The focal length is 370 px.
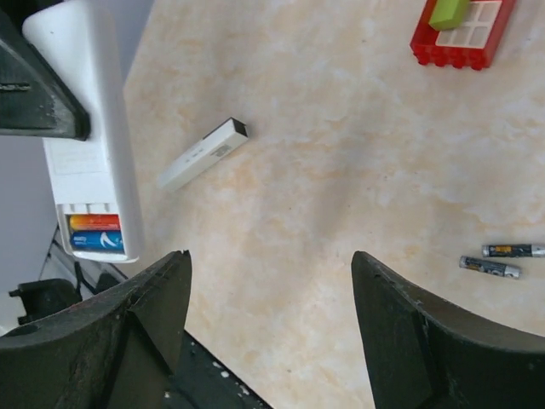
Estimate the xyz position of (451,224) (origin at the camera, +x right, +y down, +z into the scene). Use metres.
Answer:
(0.154, 0.017, 0.311)

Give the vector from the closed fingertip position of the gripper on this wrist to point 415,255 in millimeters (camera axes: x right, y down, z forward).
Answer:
(129, 24, 176)

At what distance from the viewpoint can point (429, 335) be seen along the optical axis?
0.074m

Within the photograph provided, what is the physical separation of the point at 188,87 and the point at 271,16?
16.4 centimetres

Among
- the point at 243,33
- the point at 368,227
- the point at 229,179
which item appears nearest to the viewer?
the point at 368,227

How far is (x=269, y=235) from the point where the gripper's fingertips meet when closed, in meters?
0.277

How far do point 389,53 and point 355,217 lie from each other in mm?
172

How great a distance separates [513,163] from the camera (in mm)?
292

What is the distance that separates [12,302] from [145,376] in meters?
0.420

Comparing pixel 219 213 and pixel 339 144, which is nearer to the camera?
pixel 339 144

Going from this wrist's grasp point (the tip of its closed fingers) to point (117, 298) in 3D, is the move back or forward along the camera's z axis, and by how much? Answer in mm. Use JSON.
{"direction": "back", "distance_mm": 56}

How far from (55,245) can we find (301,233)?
0.564 m

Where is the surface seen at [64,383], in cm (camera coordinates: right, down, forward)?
(-3.5, 3.0, 6.1)

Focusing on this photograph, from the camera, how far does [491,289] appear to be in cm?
28.6

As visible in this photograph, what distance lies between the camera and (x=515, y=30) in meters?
0.307

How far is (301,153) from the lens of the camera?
0.417 m

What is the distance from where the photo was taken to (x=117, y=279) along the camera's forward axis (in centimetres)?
58.7

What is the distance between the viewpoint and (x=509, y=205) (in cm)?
28.8

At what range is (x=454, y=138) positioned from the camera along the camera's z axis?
32.2 cm

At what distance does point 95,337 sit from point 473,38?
1.229 feet

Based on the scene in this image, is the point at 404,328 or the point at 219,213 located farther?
the point at 219,213

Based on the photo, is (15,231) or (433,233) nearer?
(433,233)

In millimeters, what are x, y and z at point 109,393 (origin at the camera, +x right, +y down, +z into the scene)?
(-34, 40, 77)

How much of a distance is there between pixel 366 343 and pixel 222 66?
1.576 ft

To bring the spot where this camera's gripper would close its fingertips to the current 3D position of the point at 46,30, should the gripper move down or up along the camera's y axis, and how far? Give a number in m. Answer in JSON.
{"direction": "up", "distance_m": 0.107}

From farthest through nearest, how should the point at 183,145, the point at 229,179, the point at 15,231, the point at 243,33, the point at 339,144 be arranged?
the point at 15,231 → the point at 183,145 → the point at 243,33 → the point at 229,179 → the point at 339,144

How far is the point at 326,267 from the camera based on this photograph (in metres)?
0.375
